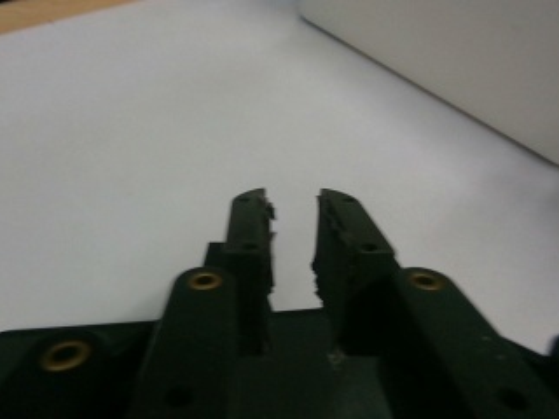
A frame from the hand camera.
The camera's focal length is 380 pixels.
Query: 9 cm: is the spot at pixel (432, 257) farther than that from the camera? (Y/N)
Result: Y
Query: Which one is less deep in the scene, the spot at pixel (292, 376) or the spot at pixel (112, 114)?
Result: the spot at pixel (292, 376)
Query: I'd like to know the distance between the spot at pixel (196, 187) and the spot at pixel (432, 257). Answer in cm.
Result: 13.2 cm
Query: For the spot at pixel (254, 77) and the spot at pixel (75, 322), which is farther from the camera?
Result: the spot at pixel (254, 77)
Query: Could you estimate how far the spot at pixel (196, 187) is from the camera? Answer in cm.
Result: 20.9 cm
